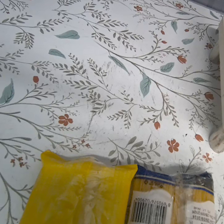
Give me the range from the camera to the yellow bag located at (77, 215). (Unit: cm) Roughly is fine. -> Around 17 cm.
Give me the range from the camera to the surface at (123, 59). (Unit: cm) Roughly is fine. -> Around 31 cm.
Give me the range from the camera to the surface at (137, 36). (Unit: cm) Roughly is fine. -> Around 34 cm.
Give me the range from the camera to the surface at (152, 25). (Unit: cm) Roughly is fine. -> Around 37 cm.
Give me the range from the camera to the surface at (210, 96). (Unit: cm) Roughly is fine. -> Around 29 cm.
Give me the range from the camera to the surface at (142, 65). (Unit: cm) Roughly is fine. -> Around 31 cm.
